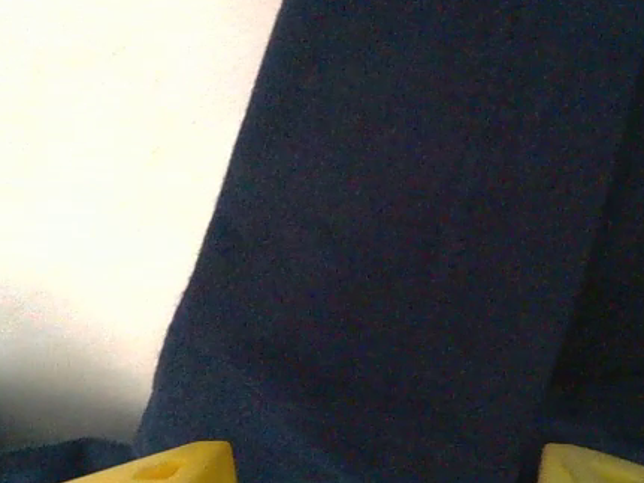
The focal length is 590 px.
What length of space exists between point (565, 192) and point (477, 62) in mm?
26

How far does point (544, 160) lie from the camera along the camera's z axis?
0.094 metres

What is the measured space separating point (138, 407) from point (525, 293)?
0.321ft

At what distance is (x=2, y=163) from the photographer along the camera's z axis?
14.3cm

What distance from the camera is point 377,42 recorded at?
0.324ft

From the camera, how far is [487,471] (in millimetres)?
102

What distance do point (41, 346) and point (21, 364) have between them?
11mm

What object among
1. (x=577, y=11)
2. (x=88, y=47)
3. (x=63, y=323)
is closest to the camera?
(x=577, y=11)

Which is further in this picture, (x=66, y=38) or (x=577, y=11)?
(x=66, y=38)

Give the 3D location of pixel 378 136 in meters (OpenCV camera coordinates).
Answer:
(0.010, -0.018, 0.101)

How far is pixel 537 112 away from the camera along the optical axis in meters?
0.093

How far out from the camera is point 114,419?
15.1 cm

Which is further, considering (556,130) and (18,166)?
(18,166)

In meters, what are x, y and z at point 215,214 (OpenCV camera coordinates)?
(-0.019, -0.005, 0.111)

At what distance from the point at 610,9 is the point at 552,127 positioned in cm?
2.0

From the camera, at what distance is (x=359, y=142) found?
0.102 metres

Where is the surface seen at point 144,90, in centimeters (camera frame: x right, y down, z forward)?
(-3.5, -3.0, 12.2)

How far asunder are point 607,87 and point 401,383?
61 mm

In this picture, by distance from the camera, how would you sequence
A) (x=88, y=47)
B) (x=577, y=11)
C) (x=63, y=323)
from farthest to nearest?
(x=63, y=323)
(x=88, y=47)
(x=577, y=11)

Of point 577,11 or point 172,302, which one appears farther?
point 172,302

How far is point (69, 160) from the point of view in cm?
13.5

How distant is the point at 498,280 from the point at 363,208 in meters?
0.026

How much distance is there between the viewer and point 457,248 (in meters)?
0.100
